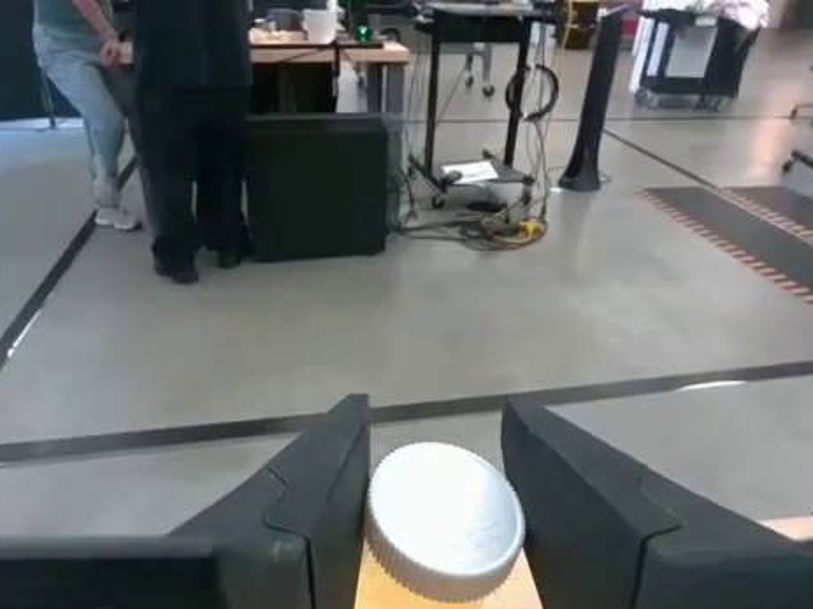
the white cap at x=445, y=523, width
2.4 cm
